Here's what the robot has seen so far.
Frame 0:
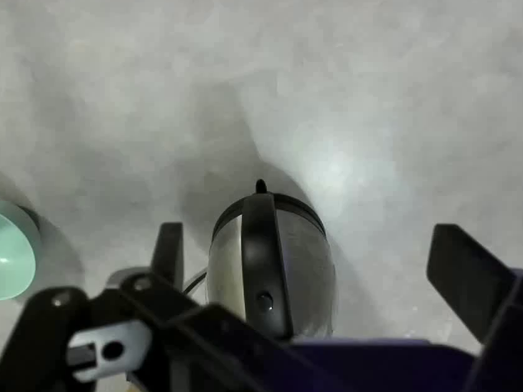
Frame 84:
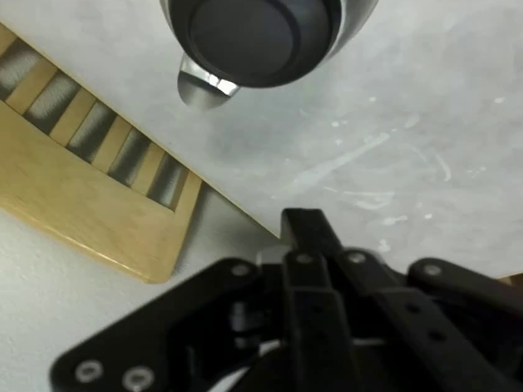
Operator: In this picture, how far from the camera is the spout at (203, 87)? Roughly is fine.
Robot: About 28 cm
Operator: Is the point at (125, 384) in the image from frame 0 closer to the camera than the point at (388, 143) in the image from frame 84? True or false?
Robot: False
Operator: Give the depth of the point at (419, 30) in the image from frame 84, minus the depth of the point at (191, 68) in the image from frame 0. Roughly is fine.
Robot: -10 cm
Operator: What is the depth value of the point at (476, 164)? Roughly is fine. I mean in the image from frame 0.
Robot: About 60 cm
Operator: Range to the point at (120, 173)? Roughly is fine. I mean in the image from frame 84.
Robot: About 63 cm
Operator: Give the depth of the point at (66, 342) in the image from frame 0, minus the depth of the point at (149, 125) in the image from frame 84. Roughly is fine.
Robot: -50 cm
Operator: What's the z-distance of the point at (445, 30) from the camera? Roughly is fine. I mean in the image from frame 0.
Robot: About 53 cm
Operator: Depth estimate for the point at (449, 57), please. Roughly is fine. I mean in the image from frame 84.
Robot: About 47 cm
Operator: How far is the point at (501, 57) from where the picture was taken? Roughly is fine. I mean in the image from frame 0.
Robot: About 54 cm
